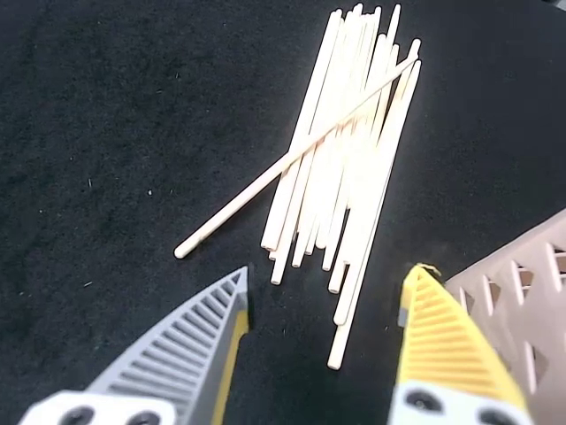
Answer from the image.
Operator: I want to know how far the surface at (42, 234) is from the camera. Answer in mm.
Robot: 188
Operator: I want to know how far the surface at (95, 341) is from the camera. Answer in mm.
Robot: 171
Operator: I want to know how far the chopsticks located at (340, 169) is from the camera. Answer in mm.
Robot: 225
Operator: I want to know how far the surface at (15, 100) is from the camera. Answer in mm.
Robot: 220
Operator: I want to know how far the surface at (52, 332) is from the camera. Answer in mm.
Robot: 170
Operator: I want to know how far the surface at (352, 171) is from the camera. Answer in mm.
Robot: 226
